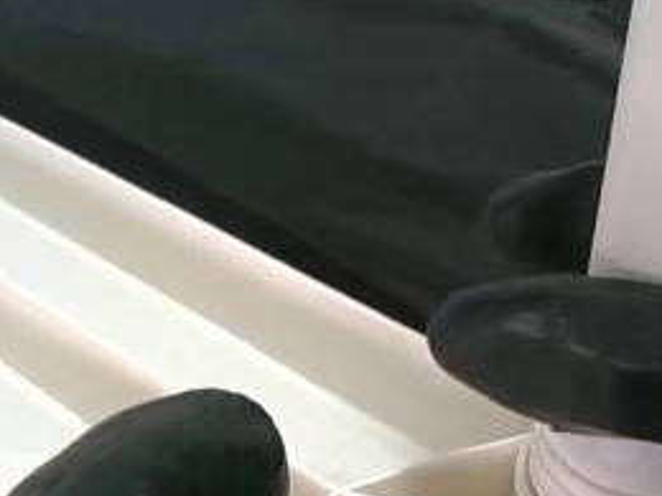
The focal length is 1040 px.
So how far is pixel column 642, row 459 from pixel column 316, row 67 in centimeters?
28
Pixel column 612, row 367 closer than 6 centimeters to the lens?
no
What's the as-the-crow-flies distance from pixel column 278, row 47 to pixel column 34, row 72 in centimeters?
9
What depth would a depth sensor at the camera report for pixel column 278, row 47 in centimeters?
43
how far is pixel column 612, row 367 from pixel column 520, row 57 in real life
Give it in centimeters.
28
